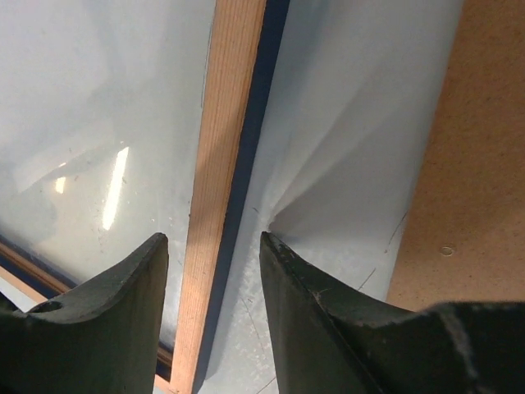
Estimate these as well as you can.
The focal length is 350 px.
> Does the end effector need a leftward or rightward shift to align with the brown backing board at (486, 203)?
right
